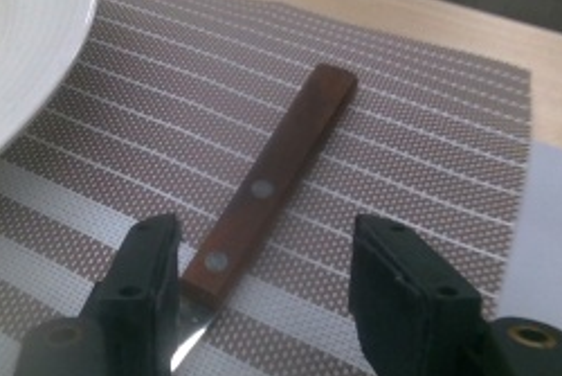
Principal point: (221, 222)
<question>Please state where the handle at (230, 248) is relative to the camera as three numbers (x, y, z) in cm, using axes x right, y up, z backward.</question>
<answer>0.2, -0.7, -13.1</answer>
